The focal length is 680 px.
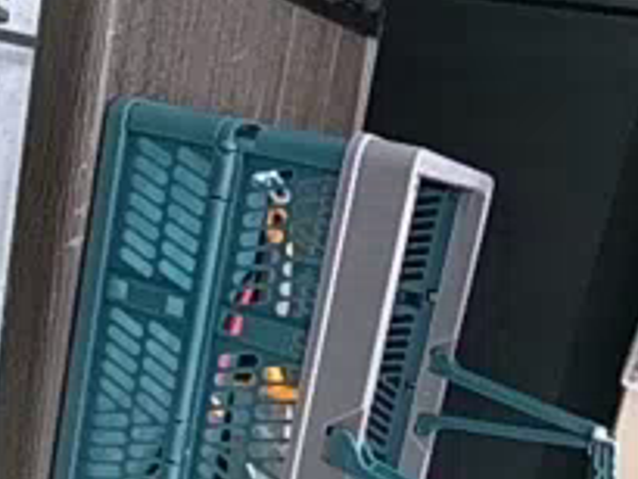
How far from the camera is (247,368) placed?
11.69 inches

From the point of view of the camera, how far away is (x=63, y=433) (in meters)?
0.324

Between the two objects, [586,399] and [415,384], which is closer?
[415,384]

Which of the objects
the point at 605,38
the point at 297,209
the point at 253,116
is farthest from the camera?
the point at 605,38

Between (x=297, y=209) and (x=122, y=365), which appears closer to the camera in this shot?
(x=297, y=209)

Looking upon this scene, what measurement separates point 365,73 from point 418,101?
5.4 centimetres

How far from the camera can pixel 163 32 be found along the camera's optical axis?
342 millimetres

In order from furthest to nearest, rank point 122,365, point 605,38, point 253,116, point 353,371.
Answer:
point 605,38 > point 253,116 > point 122,365 > point 353,371

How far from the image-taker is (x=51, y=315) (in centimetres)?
31.8

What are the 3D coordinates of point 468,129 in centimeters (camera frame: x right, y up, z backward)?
(12.5, 9.2, -56.5)

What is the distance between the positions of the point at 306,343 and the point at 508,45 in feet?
1.229

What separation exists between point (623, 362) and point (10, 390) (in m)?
0.438

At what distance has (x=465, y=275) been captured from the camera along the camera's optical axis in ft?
1.411

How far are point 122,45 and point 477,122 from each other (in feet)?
1.085

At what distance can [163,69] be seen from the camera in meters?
0.347

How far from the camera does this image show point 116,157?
0.312 m

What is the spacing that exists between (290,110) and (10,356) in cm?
25.4

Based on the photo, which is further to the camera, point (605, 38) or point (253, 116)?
point (605, 38)

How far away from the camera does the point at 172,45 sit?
0.350 meters

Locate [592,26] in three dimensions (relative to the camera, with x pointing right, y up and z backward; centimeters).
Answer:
(21.1, 16.5, -52.0)

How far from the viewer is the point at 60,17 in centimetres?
30.9

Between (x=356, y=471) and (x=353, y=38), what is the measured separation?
39.7 cm

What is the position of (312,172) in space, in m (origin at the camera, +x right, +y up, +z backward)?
(-0.002, 0.028, -0.285)
